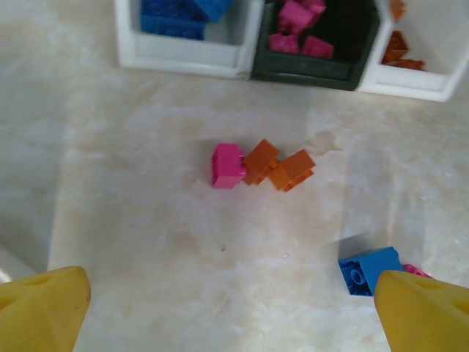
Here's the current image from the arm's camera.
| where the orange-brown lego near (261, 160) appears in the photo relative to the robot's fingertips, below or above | Above. |
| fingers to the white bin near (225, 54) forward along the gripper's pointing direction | 22.1 cm. |
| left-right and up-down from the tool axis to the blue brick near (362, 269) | Right by 10.8 cm, then down by 10.0 cm. |
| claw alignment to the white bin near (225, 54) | Left by 0.6 cm, then up by 5.8 cm. |
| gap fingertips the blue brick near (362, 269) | 18.5 cm. |
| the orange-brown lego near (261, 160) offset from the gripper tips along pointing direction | 16.2 cm. |
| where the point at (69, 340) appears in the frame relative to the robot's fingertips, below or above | Below. |
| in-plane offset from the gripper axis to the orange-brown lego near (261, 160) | Right by 2.5 cm, then down by 2.4 cm. |
